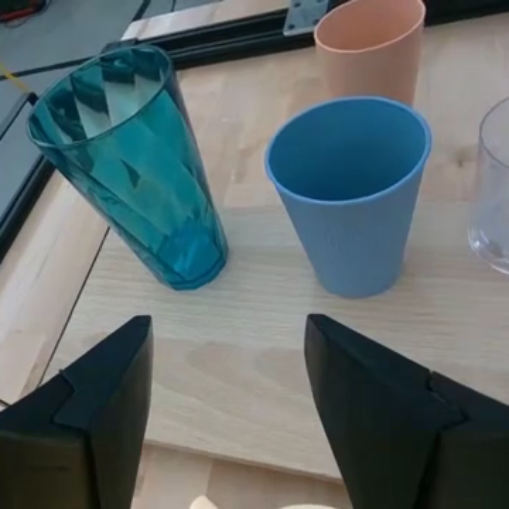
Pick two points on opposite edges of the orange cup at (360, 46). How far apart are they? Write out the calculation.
Physical span ≈ 7.8 cm
Opposite edges: (316, 42), (420, 53)
Span in the image = √((420 − 316)² + (53 − 42)²) = 105 px
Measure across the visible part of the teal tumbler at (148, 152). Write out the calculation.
Physical span ≈ 14.5 cm
Opposite edges: (75, 71), (222, 233)
Span in the image = √((222 − 75)² + (233 − 71)²) = 219 px
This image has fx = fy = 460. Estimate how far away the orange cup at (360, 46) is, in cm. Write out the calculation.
Distance = focal length × physical span / span in the image = 460 × 7.8 / 105 = 34.2 cm
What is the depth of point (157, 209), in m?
0.278
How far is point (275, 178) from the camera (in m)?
0.246
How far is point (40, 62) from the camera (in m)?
3.076
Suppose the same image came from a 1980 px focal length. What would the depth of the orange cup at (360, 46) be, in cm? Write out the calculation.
Distance = focal length × physical span / span in the image = 1980 × 7.8 / 105 = 147.1 cm
